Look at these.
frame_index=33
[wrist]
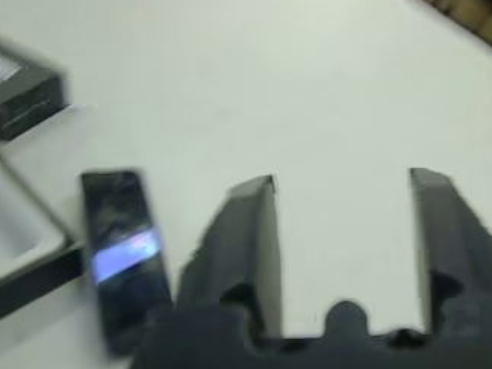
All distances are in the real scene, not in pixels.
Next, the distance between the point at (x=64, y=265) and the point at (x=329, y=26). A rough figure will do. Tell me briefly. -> Close to 34 centimetres.
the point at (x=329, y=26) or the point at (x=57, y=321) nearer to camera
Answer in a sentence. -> I'd say the point at (x=57, y=321).
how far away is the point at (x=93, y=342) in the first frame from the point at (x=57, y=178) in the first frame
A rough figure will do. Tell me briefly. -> Close to 9 centimetres.
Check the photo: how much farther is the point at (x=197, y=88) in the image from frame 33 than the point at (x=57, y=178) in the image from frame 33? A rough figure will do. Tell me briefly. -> By about 8 centimetres.
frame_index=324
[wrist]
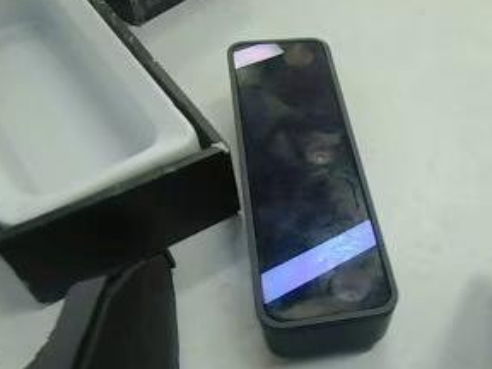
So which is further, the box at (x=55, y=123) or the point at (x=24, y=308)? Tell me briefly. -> The box at (x=55, y=123).
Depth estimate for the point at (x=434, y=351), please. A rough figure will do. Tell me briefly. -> Maybe 12 centimetres.
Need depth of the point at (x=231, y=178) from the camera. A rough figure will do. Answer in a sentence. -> It's roughly 14 centimetres from the lens.
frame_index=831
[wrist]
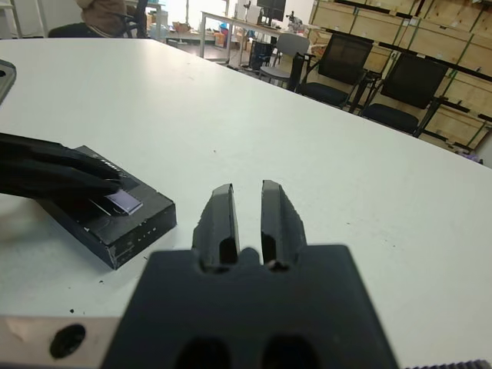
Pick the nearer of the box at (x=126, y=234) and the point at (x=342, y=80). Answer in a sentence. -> The box at (x=126, y=234) is the nearer one.
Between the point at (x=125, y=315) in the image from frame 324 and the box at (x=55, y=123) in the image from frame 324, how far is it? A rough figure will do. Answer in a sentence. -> It comes to 9 centimetres.
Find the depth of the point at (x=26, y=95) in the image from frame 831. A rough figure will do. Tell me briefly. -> 31 centimetres, roughly.
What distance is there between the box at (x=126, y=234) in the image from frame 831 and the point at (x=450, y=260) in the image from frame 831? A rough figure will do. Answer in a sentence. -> It's about 28 centimetres.
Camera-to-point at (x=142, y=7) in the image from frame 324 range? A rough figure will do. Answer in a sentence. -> That's 23 centimetres.
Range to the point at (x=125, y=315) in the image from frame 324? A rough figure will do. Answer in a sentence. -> It's about 10 centimetres away.
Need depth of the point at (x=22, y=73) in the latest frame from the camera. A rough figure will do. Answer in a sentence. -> It's about 37 centimetres away.
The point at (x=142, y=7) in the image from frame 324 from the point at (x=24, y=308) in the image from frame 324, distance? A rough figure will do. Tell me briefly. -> 13 centimetres
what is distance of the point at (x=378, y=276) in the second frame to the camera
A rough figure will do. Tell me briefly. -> Depth: 11 centimetres.
